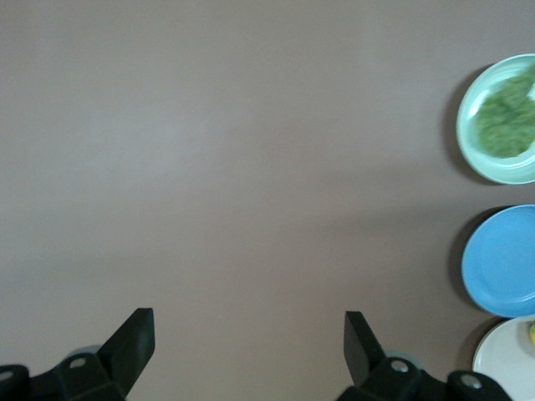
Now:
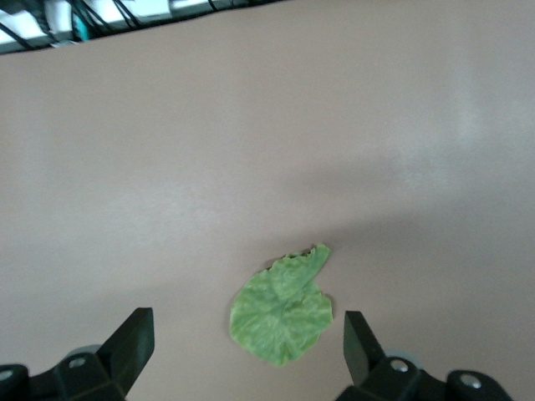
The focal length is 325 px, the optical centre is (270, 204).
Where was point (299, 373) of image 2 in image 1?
[230, 195]
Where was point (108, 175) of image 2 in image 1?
[106, 45]
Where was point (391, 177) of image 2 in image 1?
[304, 63]
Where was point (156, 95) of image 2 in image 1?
out of view
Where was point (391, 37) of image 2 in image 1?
out of view
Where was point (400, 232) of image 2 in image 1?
[307, 103]
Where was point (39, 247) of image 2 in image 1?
[57, 94]
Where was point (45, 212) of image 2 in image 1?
[61, 69]
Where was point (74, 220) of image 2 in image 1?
[82, 77]
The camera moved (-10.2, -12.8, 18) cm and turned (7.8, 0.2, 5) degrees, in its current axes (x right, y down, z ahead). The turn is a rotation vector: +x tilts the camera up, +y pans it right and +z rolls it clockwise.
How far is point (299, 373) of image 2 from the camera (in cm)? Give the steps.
In image 1: (230, 195)
Lens distortion: small
With the camera's turn undone = (230, 195) rotated by (-7.8, -0.2, -5) degrees = (230, 243)
Shift in y = 243 - 373 = -130 px
Pixels from centre = 243 - 204 = 39 px
Depth = (focal length * move down - pixels from centre * move ahead) / shift = (325 * (-12.8) - 39 * 18) / (-130) = (-4160 - 702) / (-130) = -4862 / (-130) = 37.4 cm
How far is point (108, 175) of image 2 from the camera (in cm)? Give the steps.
In image 1: (106, 45)
Lens distortion: small
With the camera's turn undone = (106, 45) rotated by (-7.8, -0.2, -5) degrees = (102, 110)
Shift in y = 110 - 175 = -65 px
Pixels from centre = 110 - 204 = -94 px
Depth = (focal length * move down - pixels from centre * move ahead) / shift = (325 * (-12.8) - (-94) * 18) / (-65) = (-4160 - (-1692)) / (-65) = -2468 / (-65) = 38.0 cm
